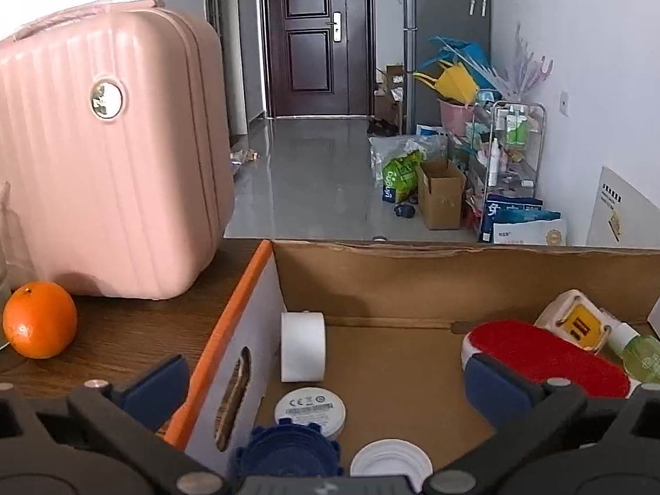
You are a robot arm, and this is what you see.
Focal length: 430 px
(1) Can you estimate how wide the white roll located at x=302, y=328 actually is?
Solution: The white roll located at x=302, y=328: about 2.6 centimeters.
(2) When you look at this photo, can you tell me which of the two, the cardboard box located at x=441, y=182 or the white round lid located at x=322, y=407, is positioned farther away from the camera that took it?
Solution: the cardboard box
(3) Depth estimate for the white roll located at x=302, y=328, please.
Solution: About 25.2 centimeters.
(4) What's the physical length of the white roll located at x=302, y=328?
Solution: 4.2 centimeters or so.
